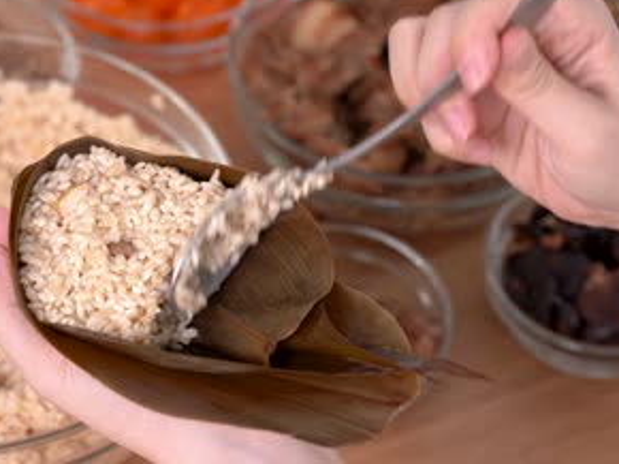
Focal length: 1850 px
Is the glass bowl @ (x=351, y=182) at less than 0.5 m from the camera? Write 1 for yes and 0 for no.
=> 0
How far from the camera would you say the metal spoon @ (x=291, y=187) is in m?
=> 0.643 m
Looking at this photo, what's the depth of the point at (x=80, y=272) in m?
=> 0.636 m
How far is the point at (x=86, y=268) from me, looking through this camera in m?
=> 0.636 m
What's the camera depth reading for the point at (x=248, y=95) in m?
=> 0.818 m
